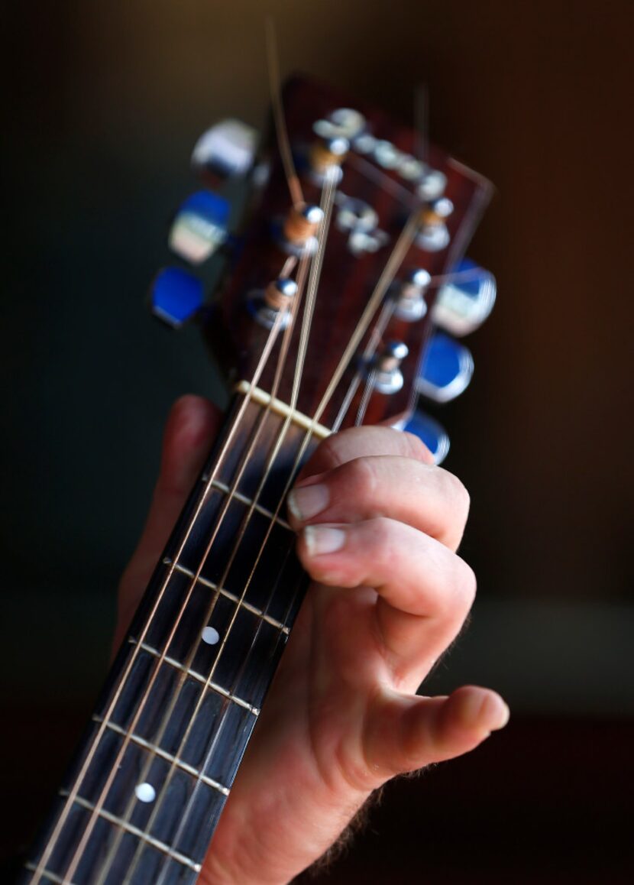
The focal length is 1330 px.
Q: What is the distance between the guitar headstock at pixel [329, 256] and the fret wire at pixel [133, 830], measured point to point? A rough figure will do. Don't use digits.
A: Twenty-two centimetres
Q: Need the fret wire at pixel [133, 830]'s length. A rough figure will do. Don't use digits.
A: Five centimetres
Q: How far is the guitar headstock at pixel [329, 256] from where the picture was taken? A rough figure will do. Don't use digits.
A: Fifty centimetres
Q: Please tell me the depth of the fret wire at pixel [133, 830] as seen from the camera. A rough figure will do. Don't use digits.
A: Thirty-nine centimetres
